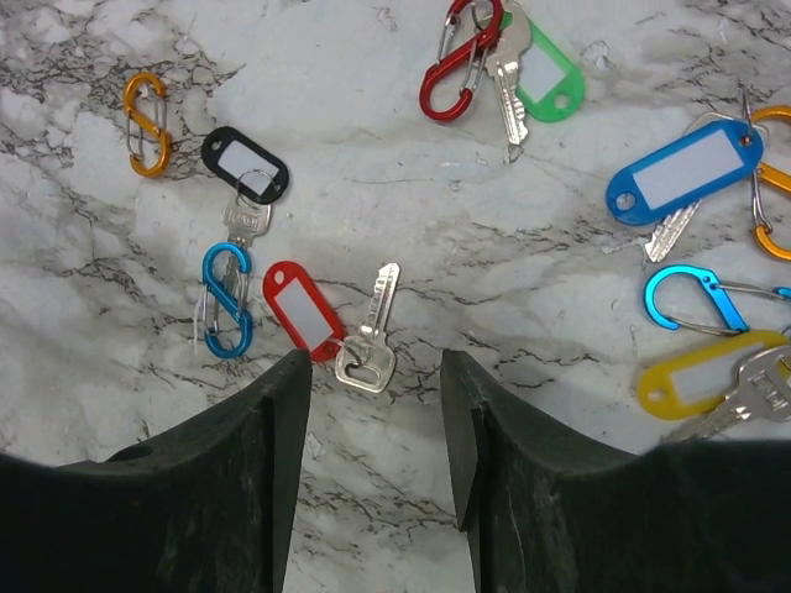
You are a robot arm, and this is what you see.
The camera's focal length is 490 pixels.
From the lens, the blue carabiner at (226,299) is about 21.6 cm away.
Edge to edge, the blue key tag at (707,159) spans 2.2 cm.
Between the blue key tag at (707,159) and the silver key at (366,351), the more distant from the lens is the silver key.
